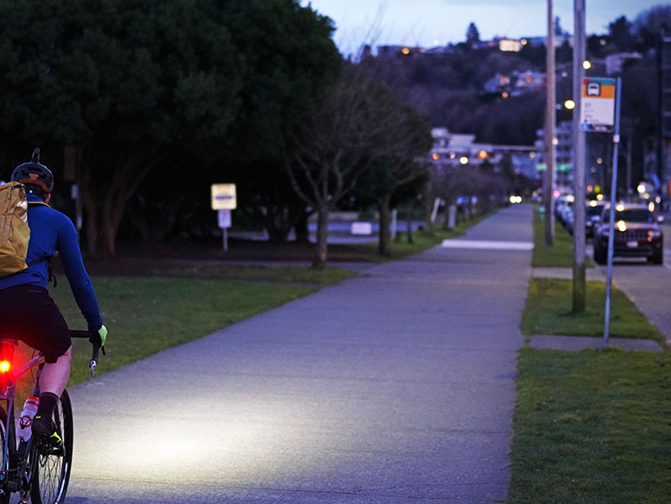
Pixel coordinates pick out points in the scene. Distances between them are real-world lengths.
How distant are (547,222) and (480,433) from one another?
37302 millimetres

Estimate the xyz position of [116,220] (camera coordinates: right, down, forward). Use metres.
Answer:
(-5.98, -0.86, 30.50)

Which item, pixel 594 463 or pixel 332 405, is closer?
pixel 594 463

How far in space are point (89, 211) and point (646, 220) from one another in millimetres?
16767

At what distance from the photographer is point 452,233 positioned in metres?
60.5

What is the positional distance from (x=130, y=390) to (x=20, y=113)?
14.7 metres

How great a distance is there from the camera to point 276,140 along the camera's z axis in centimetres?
2797

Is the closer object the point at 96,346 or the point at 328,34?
the point at 96,346

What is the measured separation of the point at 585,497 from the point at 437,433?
2129 mm

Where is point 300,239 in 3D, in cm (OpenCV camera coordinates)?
(-133, -47, 4320)

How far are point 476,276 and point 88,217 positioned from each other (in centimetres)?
1048

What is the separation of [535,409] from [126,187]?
23257mm

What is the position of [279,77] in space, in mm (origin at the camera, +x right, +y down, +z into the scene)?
(-1335, -4194, 26934)

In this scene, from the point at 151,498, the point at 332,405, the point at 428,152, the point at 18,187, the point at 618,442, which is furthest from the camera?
the point at 428,152

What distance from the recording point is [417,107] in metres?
41.2

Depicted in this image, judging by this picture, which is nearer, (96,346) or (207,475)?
(96,346)

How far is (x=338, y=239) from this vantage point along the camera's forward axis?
50.3m

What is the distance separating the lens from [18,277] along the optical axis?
540 cm

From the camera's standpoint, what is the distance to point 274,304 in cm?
1946

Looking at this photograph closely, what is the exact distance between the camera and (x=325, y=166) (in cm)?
2874

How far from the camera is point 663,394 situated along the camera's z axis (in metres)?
10.5

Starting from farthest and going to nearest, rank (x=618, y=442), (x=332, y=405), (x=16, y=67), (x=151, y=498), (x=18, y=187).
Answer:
(x=16, y=67)
(x=332, y=405)
(x=618, y=442)
(x=151, y=498)
(x=18, y=187)

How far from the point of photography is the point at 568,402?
32.6 feet
